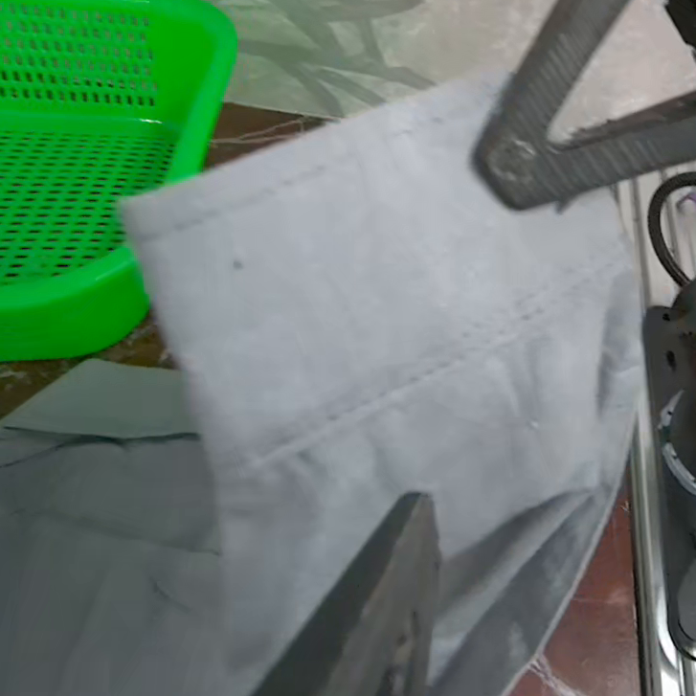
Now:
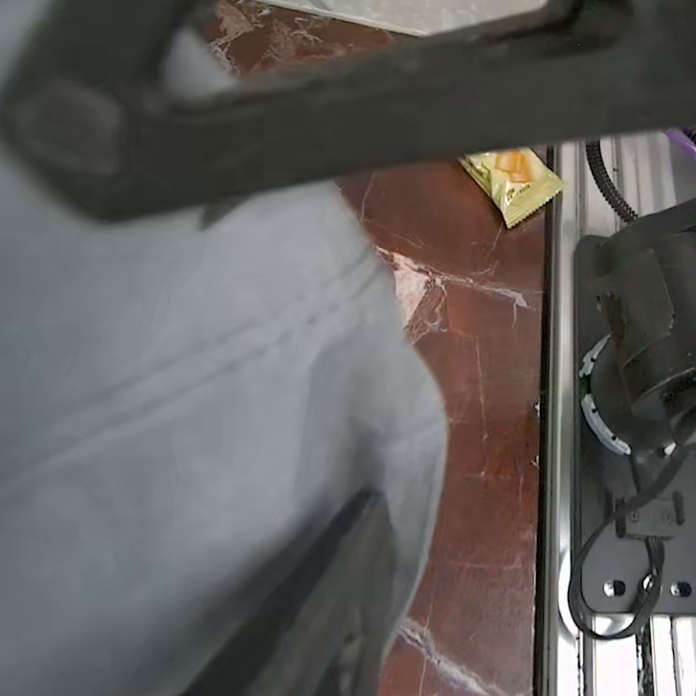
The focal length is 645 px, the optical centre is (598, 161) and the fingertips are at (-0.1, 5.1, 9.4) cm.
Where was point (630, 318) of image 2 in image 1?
out of view
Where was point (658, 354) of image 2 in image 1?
out of view
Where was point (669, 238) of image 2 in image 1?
out of view
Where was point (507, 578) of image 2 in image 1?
[610, 612]
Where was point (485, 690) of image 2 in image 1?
out of view
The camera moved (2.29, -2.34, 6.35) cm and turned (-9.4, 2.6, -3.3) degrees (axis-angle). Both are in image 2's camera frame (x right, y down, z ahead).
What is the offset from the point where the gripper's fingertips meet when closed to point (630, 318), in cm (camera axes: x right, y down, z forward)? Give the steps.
Match in image 1: out of view, so can't triangulate
Estimated depth ≈ 27.1 cm
Right of the camera ≈ 1.4 cm
Down from the camera ≈ 6.1 cm
Offset = (right, down, depth) - fingertips = (1.4, 6.1, 27.1) - (-0.1, 5.1, 9.4) = (1.5, 1.0, 17.7) cm
Between the fingers? no
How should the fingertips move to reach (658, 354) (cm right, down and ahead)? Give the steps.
Match in image 1: out of view, so can't triangulate
Estimated depth ≈ 25.7 cm
Right of the camera ≈ 2.4 cm
Down from the camera ≈ 7.2 cm
Offset = (right, down, depth) - fingertips = (2.4, 7.2, 25.7) - (-0.1, 5.1, 9.4) = (2.5, 2.1, 16.3) cm
Between the fingers? no
